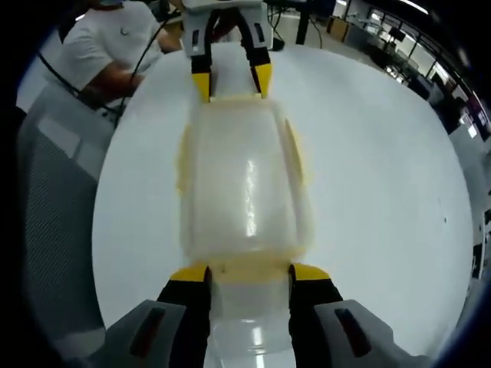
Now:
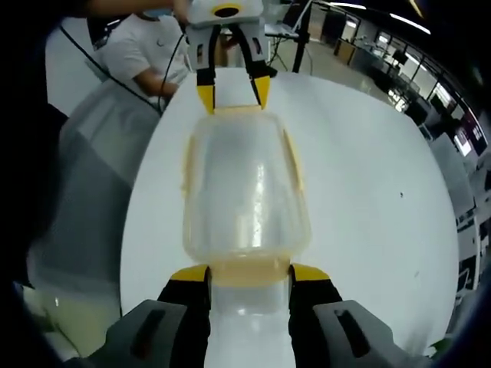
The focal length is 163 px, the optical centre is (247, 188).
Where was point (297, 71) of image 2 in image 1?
[302, 43]
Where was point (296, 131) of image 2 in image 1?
[338, 142]
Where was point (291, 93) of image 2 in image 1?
[312, 74]
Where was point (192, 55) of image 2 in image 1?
moved
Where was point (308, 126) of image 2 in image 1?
[351, 130]
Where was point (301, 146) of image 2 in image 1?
[352, 175]
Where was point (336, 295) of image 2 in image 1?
on the gripper
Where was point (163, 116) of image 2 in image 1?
[115, 135]
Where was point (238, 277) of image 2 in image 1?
moved
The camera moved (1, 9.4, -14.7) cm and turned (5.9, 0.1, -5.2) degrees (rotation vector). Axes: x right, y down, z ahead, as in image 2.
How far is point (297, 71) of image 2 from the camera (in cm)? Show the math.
Match in image 1: (302, 43)
Lens distortion: too large to triangulate
Depth ≈ 64.5 cm
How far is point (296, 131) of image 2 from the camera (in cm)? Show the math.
Match in image 1: (338, 142)
Lens distortion: too large to triangulate
Depth ≈ 32.2 cm
